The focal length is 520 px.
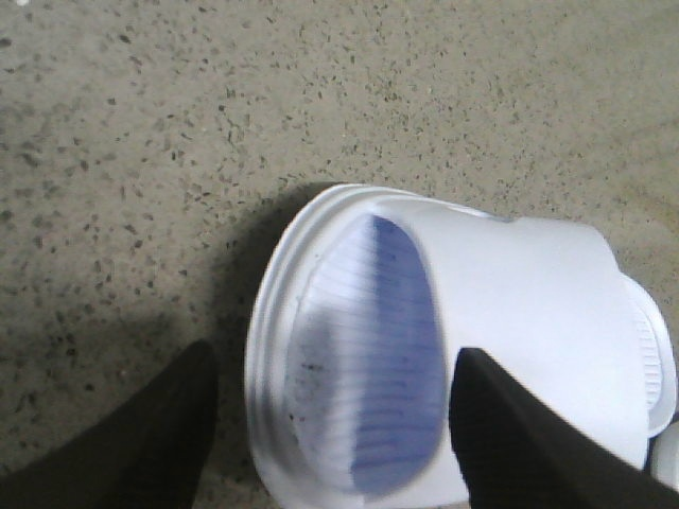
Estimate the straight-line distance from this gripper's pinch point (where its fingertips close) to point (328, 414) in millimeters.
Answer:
22

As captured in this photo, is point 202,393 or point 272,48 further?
point 272,48

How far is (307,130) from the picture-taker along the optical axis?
0.18 metres

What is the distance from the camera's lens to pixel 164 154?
0.477ft

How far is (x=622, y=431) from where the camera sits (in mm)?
161

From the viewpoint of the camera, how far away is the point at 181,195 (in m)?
0.15

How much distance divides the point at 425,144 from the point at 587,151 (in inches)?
5.76

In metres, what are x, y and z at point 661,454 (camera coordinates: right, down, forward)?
(0.168, 0.115, 0.275)

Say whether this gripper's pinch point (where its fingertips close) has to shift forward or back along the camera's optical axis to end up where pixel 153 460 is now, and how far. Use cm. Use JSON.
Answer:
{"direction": "back", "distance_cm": 4.3}

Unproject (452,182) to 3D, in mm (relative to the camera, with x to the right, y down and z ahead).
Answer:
(48, -22, 225)

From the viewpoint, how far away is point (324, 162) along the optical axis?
0.595 ft

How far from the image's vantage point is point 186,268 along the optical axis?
143 millimetres

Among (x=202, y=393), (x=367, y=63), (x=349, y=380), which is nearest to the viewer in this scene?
(x=202, y=393)

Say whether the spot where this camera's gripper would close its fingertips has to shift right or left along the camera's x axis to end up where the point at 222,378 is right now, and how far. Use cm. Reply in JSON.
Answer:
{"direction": "left", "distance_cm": 3.2}

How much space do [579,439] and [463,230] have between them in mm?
88

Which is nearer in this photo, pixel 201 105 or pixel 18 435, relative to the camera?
pixel 18 435

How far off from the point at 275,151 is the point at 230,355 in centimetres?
6.6

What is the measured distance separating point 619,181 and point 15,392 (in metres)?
0.34

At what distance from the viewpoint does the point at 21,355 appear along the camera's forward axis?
11.6cm

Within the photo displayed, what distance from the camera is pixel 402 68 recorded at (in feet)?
0.71

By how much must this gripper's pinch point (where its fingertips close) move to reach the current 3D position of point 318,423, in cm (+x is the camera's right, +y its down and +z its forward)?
(-0.5, 1.4, 1.5)

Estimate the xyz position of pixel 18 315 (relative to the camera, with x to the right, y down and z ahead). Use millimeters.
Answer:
(-71, 18, 117)

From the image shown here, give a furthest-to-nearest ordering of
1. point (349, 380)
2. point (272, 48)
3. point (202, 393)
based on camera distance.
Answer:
point (272, 48), point (349, 380), point (202, 393)

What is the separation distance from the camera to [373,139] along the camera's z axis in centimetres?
19.9

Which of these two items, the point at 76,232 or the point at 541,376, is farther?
the point at 541,376

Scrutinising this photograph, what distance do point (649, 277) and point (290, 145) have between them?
0.908 feet

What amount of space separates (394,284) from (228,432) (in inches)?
2.40
